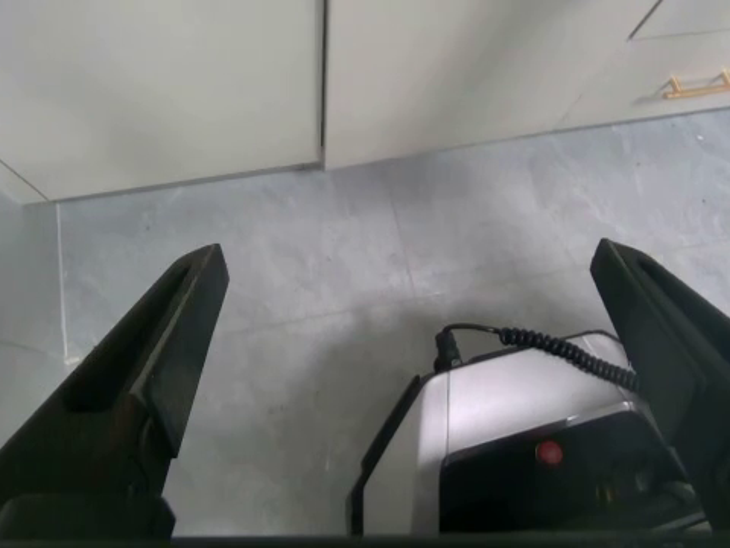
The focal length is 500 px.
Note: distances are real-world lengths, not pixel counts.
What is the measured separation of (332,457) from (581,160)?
730 millimetres

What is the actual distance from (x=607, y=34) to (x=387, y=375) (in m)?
0.575

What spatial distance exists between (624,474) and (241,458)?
1.729 ft

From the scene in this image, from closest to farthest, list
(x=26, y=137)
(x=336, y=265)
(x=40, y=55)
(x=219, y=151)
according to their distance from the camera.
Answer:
(x=40, y=55) → (x=26, y=137) → (x=219, y=151) → (x=336, y=265)

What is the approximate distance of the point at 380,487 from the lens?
547 mm

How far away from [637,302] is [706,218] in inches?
39.62

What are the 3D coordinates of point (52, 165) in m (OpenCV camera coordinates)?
(-0.389, -0.135, 0.625)

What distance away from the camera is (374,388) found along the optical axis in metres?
0.803

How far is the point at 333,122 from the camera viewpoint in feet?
2.236

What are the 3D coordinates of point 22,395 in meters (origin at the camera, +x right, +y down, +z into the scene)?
(-0.445, 0.157, 0.647)

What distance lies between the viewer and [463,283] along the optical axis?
0.872 m

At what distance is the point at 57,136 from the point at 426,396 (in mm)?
519

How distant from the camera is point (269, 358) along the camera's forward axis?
0.801 m

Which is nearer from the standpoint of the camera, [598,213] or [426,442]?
[426,442]

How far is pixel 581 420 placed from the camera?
0.574m

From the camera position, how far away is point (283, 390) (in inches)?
31.05

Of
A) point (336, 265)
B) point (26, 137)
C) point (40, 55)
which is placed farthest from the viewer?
point (336, 265)

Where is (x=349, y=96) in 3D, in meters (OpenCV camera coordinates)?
(-0.020, -0.225, 0.635)

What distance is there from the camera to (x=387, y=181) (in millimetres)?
915

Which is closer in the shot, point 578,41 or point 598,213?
point 578,41

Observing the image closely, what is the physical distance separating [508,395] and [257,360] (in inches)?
16.02

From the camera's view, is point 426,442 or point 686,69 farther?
point 686,69

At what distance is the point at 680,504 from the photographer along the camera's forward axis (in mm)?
541
